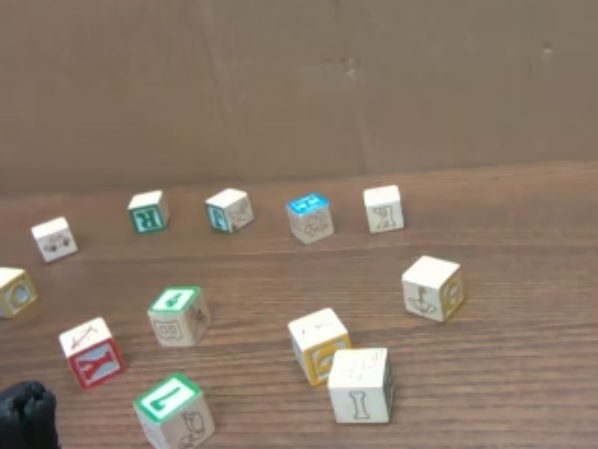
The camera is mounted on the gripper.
Input: If the photo were rotated 180 degrees, which side would the wooden cube at (86, 343) end up on, right or left?
Output: right
Input: If a spotlight sweeping sideways lit the yellow-sided cube at (318, 333) first and then the wooden cube at (86, 343), which way was it moving, left or right?
Output: left
Input: In a top-bottom mirrored copy of this photo, which side shows the green-faced cube at (174, 408), right or left?
Output: left
Input: Pushing the green-faced cube at (174, 408) from its left side in the image, would it travel toward the edge or the middle of the photo?
Output: the middle
